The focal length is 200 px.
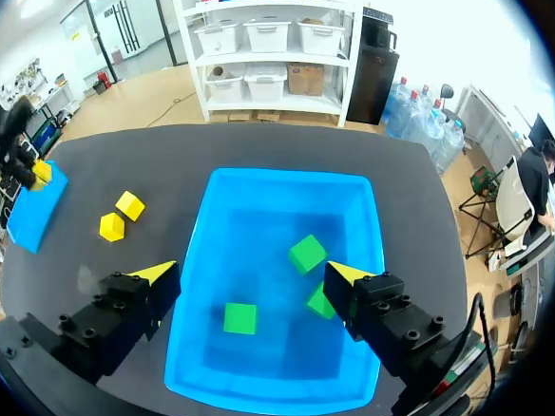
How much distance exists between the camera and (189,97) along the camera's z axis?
171.8 centimetres

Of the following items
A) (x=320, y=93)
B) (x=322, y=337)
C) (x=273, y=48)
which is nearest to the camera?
(x=322, y=337)

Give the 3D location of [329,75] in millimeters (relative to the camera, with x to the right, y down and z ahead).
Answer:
(462, -1097, 1381)

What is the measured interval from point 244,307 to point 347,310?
11.6 centimetres

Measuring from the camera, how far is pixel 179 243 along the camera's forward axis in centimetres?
23.8

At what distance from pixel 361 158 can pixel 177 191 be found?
1.002 ft

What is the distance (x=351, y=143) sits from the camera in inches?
13.10

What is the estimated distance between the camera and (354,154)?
0.32 metres

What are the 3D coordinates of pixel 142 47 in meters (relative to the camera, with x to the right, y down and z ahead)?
(-2.205, -2.682, 1.936)

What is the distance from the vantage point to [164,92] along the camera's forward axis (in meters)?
1.84

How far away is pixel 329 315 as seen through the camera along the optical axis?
16.6 cm

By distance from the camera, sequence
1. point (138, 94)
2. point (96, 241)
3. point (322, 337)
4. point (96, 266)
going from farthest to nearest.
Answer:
1. point (138, 94)
2. point (96, 241)
3. point (96, 266)
4. point (322, 337)

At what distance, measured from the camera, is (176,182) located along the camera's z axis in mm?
288

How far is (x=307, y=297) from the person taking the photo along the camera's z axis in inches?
8.08

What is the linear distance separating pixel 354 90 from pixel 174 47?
2878mm

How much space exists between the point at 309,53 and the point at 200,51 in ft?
2.64

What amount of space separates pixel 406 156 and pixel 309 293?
0.31m

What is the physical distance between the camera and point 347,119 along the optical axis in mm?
1450

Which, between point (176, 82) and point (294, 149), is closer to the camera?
point (294, 149)

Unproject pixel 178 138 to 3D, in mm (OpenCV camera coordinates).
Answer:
(-192, -135, 341)

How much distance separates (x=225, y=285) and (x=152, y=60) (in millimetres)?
3823

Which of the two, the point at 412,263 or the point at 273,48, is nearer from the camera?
the point at 412,263

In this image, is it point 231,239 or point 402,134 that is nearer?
point 231,239
